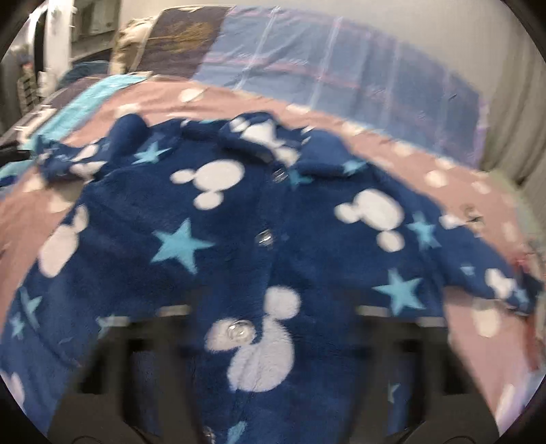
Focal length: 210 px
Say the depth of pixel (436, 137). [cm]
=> 70.1
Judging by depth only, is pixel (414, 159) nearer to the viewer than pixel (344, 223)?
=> No.
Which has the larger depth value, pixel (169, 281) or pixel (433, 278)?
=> pixel (433, 278)
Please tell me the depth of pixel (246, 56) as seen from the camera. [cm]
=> 73.6
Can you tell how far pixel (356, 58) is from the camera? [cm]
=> 67.1
